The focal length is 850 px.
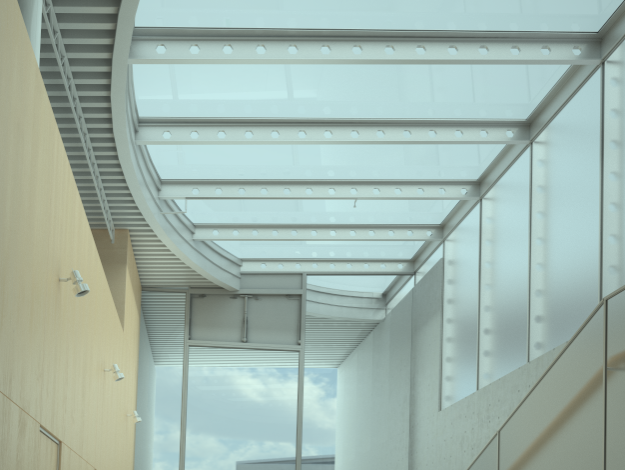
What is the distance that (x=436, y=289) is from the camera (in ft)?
45.4

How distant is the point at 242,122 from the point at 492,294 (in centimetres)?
381

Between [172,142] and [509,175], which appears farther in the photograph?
[509,175]

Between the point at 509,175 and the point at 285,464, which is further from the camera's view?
the point at 285,464

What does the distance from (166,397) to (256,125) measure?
5680 mm

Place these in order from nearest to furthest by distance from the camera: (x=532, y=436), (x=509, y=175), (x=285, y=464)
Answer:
(x=532, y=436) → (x=509, y=175) → (x=285, y=464)

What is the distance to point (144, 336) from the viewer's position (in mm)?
14452

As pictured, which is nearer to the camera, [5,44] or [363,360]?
[5,44]

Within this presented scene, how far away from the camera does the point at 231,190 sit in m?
11.9

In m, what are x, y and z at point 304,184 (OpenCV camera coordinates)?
(-0.12, -0.62, 12.02)

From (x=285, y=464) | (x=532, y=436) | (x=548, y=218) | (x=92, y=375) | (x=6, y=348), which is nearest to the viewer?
(x=6, y=348)

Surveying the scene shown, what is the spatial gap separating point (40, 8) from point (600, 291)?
5345mm

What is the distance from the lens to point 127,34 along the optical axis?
7491 millimetres

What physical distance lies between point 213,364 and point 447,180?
4.96 metres

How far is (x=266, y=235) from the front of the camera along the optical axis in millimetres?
13528

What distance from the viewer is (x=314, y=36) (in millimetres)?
8761

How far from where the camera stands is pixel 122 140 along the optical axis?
30.3ft

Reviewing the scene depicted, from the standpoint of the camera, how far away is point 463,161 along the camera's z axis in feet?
38.4

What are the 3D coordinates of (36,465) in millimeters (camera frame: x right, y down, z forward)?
(-1769, 1412, 5201)

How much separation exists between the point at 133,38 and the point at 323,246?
263 inches

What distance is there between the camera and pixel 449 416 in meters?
12.3

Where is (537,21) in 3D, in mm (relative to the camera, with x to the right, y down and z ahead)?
(2023, -1816, 8825)

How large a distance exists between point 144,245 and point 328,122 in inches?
146
